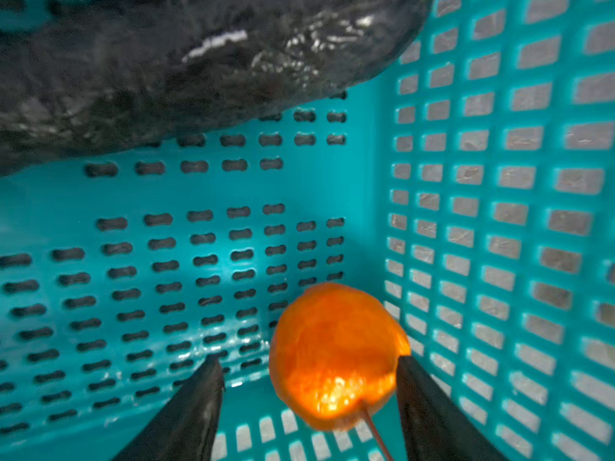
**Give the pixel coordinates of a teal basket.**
[530, 200]

